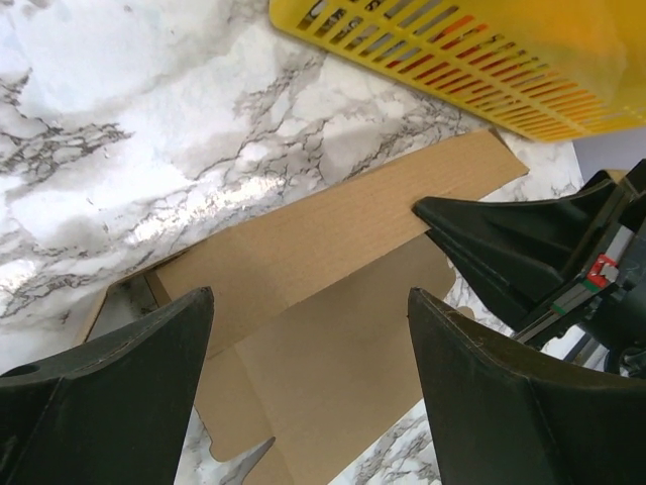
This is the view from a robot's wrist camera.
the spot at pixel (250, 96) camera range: 29.0 cm
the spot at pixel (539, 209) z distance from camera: 22.1 cm
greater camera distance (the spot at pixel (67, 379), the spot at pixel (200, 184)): the spot at pixel (200, 184)
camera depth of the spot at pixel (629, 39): 27.1 cm
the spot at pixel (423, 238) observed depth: 37.4 cm
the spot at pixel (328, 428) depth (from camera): 29.7 cm
